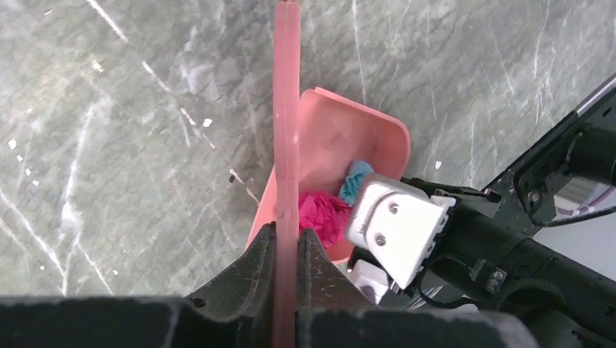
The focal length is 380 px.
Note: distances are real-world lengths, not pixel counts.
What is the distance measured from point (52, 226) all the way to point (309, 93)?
8.58 inches

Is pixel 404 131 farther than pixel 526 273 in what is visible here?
Yes

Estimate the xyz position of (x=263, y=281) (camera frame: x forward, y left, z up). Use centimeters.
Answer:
(9.0, 1.1, -2.6)

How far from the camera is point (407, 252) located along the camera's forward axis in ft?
0.700

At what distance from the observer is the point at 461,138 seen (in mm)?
407

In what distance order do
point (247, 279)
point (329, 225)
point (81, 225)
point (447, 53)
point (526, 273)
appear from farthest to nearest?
1. point (447, 53)
2. point (329, 225)
3. point (81, 225)
4. point (526, 273)
5. point (247, 279)

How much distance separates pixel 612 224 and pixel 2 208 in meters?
0.765

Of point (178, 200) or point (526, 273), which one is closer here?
point (526, 273)

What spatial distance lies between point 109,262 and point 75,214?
4.8cm

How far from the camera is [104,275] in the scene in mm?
300

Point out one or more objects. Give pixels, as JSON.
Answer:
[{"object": "brush", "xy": [286, 108]}]

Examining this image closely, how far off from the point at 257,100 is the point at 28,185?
174 millimetres

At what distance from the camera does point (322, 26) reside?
309mm

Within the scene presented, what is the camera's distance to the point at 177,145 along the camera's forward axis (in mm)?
293

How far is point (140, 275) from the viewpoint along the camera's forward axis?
312 mm

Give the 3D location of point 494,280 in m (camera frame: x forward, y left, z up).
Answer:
(0.232, -0.116, -0.067)

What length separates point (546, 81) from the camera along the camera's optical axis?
1.417ft

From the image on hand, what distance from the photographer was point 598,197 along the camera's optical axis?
541mm
